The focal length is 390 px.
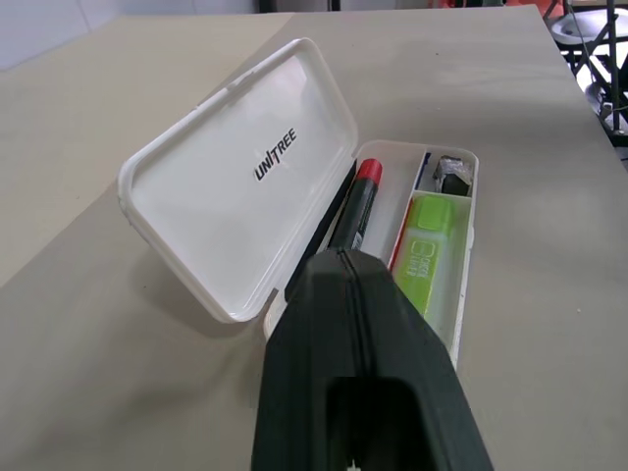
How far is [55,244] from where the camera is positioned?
267 mm

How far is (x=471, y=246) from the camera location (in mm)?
222

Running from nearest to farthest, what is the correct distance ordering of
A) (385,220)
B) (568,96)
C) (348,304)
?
(348,304)
(385,220)
(568,96)

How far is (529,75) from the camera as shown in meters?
0.414

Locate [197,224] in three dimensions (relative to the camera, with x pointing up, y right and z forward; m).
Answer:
(0.006, -0.049, 0.164)

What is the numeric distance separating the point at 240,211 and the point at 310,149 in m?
0.083

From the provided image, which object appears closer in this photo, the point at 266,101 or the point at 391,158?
the point at 266,101

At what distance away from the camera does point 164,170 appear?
0.515 feet

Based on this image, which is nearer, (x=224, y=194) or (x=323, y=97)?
(x=224, y=194)

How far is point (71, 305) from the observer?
22.2 cm

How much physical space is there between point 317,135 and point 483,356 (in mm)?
165

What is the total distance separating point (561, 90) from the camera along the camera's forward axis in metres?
0.381

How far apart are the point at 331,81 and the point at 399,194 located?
0.303 feet

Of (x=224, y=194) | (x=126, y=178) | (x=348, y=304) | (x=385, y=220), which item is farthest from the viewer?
(x=385, y=220)

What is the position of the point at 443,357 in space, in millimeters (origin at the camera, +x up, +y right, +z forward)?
(-20, 22, 65)

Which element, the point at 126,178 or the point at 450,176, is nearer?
the point at 126,178

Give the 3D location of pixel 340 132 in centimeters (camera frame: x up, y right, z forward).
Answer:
(7.6, 2.0, 28.2)

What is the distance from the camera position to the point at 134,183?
14.5 centimetres

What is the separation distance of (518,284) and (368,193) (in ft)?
0.333

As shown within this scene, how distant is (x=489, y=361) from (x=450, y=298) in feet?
0.119

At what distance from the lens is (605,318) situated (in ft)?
0.603

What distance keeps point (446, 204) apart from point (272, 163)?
0.109 meters

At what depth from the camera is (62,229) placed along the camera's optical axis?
280 millimetres
